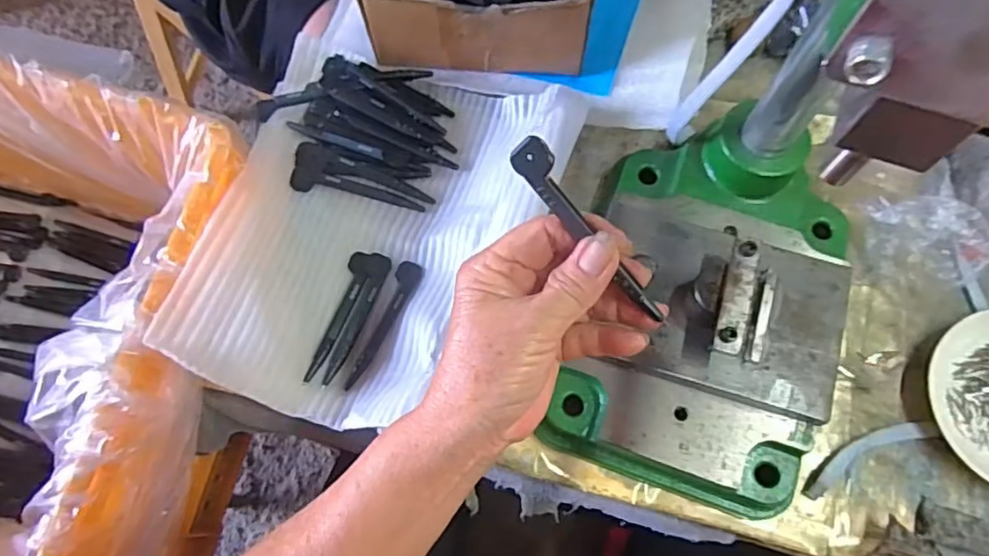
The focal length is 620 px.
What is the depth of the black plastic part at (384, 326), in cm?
42.2
